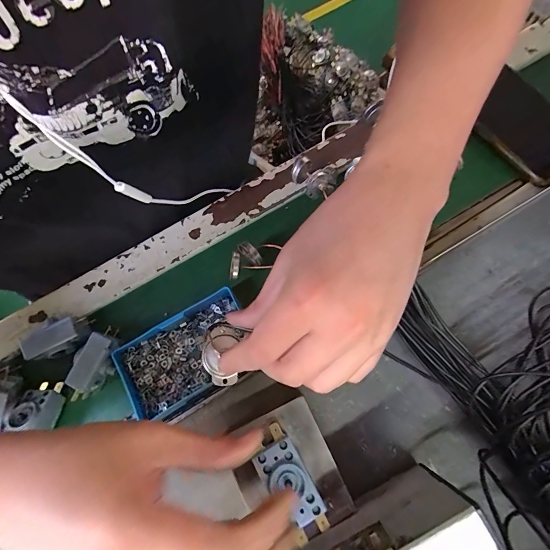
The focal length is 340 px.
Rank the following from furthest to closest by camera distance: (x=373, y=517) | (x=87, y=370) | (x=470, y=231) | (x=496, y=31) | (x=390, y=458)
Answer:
(x=470, y=231) → (x=87, y=370) → (x=390, y=458) → (x=373, y=517) → (x=496, y=31)

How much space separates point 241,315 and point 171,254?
5.83 inches

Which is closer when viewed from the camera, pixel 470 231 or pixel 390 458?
pixel 390 458

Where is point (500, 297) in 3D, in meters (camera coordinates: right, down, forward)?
(0.186, 0.019, 0.280)

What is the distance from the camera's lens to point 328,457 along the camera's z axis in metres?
0.232

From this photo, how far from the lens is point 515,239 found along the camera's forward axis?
295 mm

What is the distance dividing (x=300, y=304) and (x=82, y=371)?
22.0 cm

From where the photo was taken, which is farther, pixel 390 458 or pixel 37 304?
pixel 37 304

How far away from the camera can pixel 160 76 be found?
216 millimetres

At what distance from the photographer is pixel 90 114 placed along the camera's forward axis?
0.693 feet

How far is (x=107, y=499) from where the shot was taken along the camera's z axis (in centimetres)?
14.3

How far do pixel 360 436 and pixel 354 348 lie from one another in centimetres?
12.8

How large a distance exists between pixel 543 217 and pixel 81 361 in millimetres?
422

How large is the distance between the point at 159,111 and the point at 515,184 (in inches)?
13.44

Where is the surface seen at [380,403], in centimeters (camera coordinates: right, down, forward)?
(8.2, 10.0, 26.2)

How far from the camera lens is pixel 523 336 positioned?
27.2 cm

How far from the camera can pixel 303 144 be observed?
77.2 cm

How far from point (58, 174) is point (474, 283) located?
334 millimetres

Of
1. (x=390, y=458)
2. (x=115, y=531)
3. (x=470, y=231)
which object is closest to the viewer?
(x=115, y=531)

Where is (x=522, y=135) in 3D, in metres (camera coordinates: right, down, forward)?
(0.309, -0.174, 0.422)

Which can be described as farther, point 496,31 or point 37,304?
point 37,304

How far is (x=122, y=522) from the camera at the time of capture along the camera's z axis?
0.454 ft

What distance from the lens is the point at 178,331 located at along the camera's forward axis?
0.999ft
